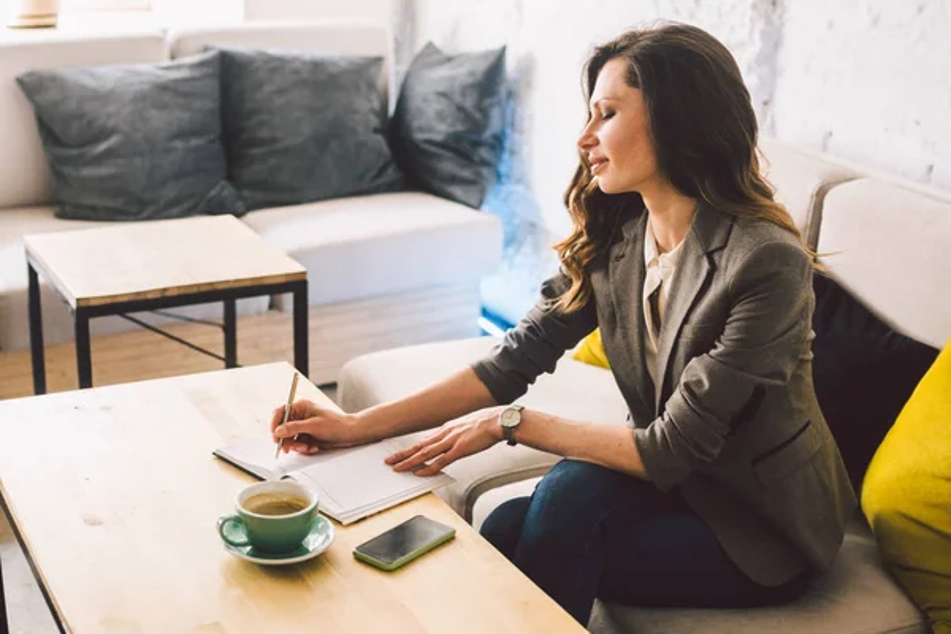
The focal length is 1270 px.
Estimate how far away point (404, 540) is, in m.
1.521
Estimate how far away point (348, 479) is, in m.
1.686
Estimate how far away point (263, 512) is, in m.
1.492
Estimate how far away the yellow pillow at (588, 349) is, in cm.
260.5
